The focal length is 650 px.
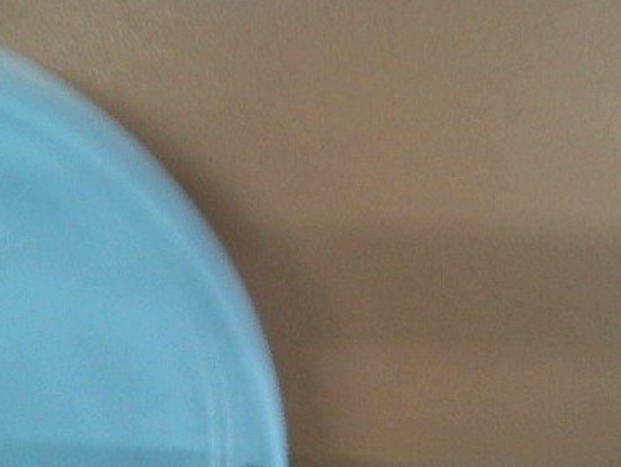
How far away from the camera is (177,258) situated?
15.6 cm

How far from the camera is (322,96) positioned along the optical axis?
0.156m

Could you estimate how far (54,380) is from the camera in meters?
0.163

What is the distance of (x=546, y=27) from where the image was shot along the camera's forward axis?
0.154 meters

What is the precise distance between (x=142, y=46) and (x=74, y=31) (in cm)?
1.6

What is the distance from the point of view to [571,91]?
0.155 m

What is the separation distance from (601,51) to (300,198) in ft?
0.258

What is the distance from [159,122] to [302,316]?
0.058m

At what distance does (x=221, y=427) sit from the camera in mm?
163

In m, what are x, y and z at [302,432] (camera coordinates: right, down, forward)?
(-0.002, 0.052, 0.167)

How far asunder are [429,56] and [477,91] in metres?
0.014

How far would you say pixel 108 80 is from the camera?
0.156 metres

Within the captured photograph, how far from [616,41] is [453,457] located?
110mm

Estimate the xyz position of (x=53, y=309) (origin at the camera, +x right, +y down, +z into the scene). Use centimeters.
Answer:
(-6.4, 1.9, 16.1)

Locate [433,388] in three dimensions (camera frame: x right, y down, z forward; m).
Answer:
(0.032, 0.040, 0.165)

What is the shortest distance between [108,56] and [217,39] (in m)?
0.026

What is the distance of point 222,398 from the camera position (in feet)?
0.530

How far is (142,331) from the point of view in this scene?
0.160 m
